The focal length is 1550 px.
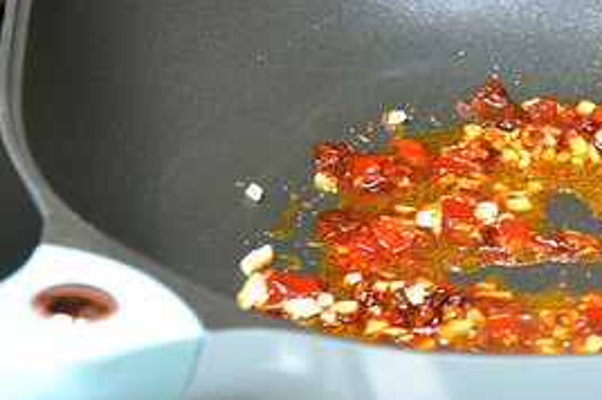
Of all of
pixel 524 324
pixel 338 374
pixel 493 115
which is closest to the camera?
pixel 338 374

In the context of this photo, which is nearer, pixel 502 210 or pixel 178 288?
pixel 178 288

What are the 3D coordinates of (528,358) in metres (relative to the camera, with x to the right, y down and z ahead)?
(0.07, 0.05, 0.46)

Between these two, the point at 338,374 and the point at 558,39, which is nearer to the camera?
the point at 338,374

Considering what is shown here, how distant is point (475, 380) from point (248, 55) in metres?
0.46

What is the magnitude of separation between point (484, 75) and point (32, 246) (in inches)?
11.2

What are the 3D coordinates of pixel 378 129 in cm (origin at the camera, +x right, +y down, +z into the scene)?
(5, -4, 92)

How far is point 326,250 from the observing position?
0.84 metres

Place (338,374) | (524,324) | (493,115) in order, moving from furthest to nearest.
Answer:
(493,115) > (524,324) > (338,374)

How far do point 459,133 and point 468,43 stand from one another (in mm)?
72

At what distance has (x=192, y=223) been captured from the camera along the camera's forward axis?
0.84 metres

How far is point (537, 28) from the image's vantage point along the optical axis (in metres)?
0.95

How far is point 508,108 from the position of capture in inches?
36.0

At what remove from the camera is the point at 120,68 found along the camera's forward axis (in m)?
0.83

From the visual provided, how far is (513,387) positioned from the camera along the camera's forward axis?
1.56ft

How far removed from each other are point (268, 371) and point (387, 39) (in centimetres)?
47

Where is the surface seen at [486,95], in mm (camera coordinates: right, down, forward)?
(110, -62, 920)

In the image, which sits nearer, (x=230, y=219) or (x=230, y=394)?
(x=230, y=394)

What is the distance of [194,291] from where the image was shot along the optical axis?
497 mm

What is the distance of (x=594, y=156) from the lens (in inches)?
34.5

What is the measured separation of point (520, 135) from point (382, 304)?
0.16 metres

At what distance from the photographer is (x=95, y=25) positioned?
805 millimetres

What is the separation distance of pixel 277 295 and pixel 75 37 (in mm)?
164
